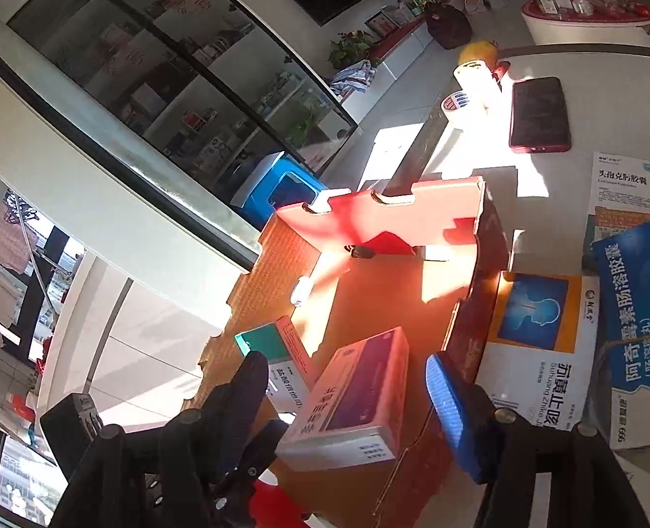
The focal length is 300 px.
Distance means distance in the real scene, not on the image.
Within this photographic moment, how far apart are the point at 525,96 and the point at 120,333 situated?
4.928 ft

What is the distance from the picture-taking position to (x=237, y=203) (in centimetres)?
130.8

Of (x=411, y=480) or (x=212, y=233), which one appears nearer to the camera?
(x=411, y=480)

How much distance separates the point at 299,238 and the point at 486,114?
310 mm

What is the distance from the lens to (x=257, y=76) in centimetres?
147.4

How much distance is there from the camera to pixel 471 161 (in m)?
0.315

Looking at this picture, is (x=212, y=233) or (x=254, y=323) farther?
(x=212, y=233)

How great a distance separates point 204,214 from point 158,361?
71.6 cm

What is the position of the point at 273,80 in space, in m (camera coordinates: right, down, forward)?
(-0.323, -1.095, 1.533)

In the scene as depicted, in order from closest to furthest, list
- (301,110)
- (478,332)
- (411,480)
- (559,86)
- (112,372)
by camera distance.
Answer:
(411,480), (478,332), (559,86), (112,372), (301,110)

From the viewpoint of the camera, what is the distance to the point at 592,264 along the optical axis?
15.3 centimetres

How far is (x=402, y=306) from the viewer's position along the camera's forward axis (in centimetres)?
27.7

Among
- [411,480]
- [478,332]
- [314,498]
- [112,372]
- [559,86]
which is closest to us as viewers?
[411,480]

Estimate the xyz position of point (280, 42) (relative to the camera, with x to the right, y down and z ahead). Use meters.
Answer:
(-0.284, -1.274, 1.372)

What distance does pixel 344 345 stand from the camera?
0.300 metres

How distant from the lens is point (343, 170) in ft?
5.639

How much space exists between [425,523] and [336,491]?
0.089 meters

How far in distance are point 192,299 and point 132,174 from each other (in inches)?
21.54

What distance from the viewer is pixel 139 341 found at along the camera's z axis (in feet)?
3.678

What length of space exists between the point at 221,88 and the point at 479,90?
137.1cm

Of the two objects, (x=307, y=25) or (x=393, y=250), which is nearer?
(x=393, y=250)

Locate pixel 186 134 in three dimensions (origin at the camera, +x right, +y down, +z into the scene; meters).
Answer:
(-0.718, -0.661, 1.317)

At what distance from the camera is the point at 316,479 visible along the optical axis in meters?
0.231
